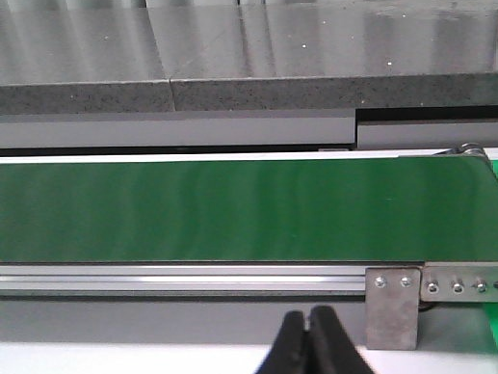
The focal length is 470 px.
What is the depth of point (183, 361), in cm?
32.3
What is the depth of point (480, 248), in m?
0.30
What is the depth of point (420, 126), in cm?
58.7
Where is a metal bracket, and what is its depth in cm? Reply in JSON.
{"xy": [392, 288], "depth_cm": 29.5}
